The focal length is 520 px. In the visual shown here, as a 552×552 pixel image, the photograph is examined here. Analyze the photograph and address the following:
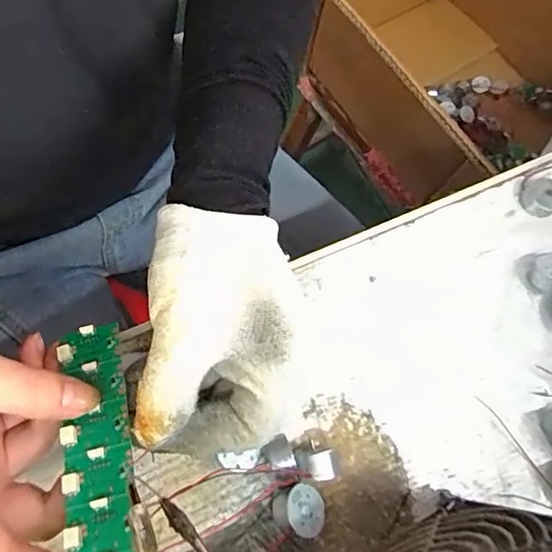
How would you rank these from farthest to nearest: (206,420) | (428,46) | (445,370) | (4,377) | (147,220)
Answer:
1. (428,46)
2. (147,220)
3. (445,370)
4. (206,420)
5. (4,377)

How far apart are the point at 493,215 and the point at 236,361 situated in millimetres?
226

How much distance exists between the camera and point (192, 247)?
22.2cm

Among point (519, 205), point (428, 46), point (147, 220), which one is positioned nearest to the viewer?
point (519, 205)

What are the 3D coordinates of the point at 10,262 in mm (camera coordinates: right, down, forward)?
(-211, -11, 389)

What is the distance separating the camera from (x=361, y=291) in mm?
340

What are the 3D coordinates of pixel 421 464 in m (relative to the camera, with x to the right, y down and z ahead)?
(0.076, 0.101, 0.318)

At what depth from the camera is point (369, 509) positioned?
308mm

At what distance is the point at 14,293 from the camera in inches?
15.76

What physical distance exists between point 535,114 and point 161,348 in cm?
72.0

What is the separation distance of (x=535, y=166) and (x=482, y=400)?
0.163 m

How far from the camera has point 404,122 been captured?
0.648 meters

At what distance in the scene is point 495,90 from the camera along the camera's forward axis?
76.3cm

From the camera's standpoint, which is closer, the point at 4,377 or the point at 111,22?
the point at 4,377

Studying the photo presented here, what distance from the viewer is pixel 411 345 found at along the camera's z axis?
335 mm

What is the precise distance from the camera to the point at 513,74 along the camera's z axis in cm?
77.7

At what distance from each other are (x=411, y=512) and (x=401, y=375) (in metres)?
0.070

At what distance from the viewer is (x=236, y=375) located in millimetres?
233

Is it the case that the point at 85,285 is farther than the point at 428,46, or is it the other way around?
the point at 428,46

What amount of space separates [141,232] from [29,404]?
0.267 m

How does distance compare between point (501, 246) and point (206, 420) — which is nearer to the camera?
point (206, 420)

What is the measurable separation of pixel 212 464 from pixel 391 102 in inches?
20.00

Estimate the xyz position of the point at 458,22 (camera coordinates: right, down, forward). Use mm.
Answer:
(270, -384, 787)
